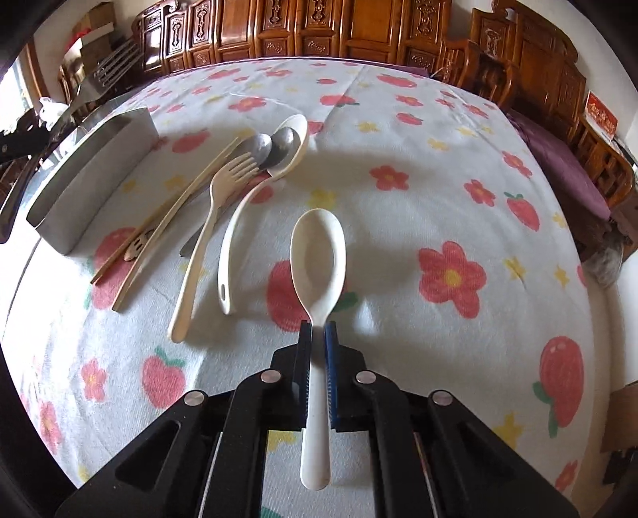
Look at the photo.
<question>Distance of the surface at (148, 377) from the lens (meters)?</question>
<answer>Around 0.115 meters</answer>
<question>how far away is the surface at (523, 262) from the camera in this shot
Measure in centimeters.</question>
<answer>Around 15.3 centimeters</answer>
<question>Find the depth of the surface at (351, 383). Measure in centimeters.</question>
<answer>Around 7.7 centimeters</answer>
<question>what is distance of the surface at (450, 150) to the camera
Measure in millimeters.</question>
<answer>Around 224 millimeters</answer>
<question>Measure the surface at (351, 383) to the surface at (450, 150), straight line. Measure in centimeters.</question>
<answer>Around 26.6 centimeters</answer>
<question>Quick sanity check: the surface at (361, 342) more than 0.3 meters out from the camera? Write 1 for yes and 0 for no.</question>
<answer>0</answer>
